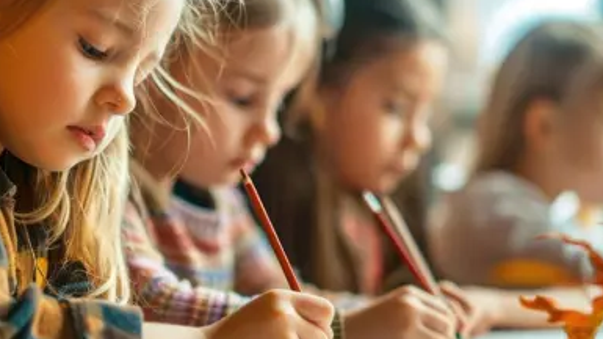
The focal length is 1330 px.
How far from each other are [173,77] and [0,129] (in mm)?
388

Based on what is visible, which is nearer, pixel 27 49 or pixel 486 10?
pixel 27 49

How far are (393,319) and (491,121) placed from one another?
1.05 m

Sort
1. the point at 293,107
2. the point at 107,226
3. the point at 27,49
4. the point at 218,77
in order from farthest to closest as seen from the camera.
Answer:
the point at 293,107, the point at 218,77, the point at 107,226, the point at 27,49

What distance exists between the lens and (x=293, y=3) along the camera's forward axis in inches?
60.5

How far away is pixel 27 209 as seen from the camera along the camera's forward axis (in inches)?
46.2

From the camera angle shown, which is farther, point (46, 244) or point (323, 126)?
point (323, 126)

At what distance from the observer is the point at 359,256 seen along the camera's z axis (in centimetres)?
197

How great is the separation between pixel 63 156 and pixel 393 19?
37.3 inches

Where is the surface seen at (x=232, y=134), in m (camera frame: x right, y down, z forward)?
(-0.08, -0.04, 1.47)

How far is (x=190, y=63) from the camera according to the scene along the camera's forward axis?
4.78 ft

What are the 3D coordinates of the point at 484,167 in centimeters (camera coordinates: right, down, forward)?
(31, 0, 227)

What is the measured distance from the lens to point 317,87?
1946 millimetres

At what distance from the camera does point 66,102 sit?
1045 millimetres

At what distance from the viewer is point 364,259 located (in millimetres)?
1974

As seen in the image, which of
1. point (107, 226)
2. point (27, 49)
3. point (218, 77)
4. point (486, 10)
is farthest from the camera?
point (486, 10)

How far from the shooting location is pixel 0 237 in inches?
36.7

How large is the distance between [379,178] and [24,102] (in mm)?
948

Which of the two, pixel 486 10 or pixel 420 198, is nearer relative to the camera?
pixel 420 198

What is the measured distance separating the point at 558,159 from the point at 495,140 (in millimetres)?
120

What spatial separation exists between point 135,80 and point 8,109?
0.13m

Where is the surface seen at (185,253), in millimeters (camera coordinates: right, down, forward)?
(-132, 96, 1509)

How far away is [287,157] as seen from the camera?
1.92 metres
